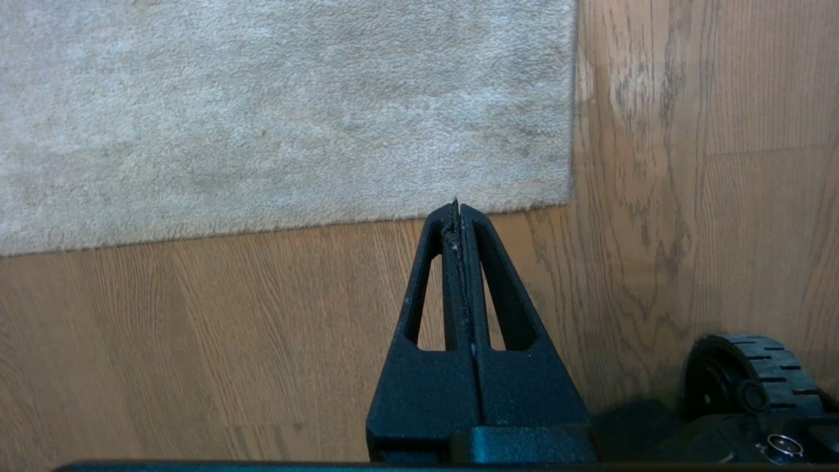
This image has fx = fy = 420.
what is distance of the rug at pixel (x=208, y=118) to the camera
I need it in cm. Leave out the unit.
47.5
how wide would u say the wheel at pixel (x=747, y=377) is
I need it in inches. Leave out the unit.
3.3
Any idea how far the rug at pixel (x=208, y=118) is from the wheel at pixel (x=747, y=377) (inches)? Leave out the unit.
26.0
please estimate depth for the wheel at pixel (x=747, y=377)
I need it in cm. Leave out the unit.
44.7
